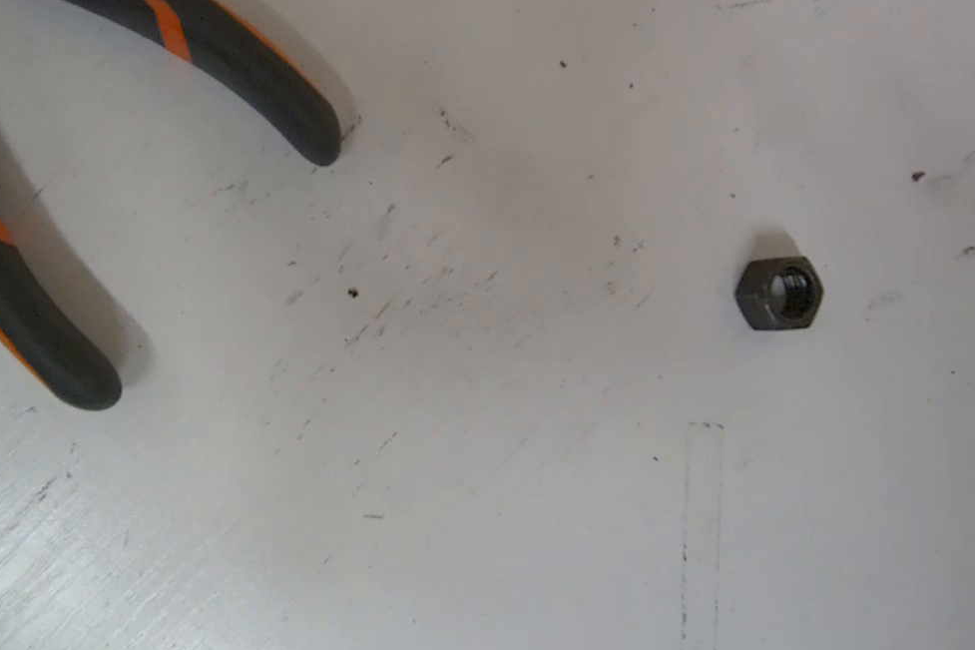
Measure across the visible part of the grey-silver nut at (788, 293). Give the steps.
Real size ≈ 2.5 cm
Edge pixels: (735, 293), (822, 293)
Apparent size = 822 - 735 = 87 px
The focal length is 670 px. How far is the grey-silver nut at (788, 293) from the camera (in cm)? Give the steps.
Depth = focal length × real size / apparent size = 670 × 2.5 / 87 = 19.3 cm
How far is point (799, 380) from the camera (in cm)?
21.4
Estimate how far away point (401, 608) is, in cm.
19.1
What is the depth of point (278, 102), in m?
0.17
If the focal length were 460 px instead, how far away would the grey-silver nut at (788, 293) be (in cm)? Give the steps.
Depth = focal length × real size / apparent size = 460 × 2.5 / 87 = 13.2 cm
